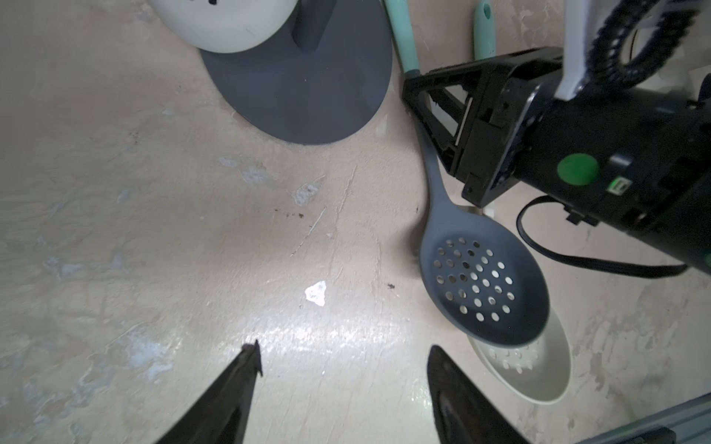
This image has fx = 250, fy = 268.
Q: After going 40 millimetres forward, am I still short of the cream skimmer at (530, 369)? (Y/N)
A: Y
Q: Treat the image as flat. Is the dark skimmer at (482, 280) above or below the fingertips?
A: above
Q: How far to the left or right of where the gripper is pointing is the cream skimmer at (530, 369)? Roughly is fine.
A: right 154 millimetres
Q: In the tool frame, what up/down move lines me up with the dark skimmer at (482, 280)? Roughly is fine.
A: down 47 millimetres
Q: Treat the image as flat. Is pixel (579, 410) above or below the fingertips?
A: below
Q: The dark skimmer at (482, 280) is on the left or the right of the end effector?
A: right
